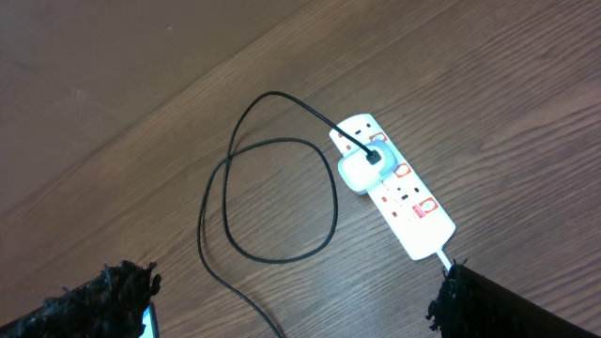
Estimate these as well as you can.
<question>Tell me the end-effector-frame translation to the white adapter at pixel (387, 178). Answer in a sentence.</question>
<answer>You'd move 11.3 centimeters right, 10.4 centimeters down and 27.8 centimeters forward.</answer>
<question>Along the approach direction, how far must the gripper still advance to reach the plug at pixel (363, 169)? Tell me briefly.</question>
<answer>The plug at pixel (363, 169): 26.9 centimeters.</answer>
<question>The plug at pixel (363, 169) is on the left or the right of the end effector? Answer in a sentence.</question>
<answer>That's right.</answer>
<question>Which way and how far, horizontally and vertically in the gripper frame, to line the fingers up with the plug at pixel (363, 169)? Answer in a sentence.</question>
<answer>The alignment correction needed for the plug at pixel (363, 169) in the gripper's frame is 7.9 centimeters right and 8.7 centimeters down.</answer>
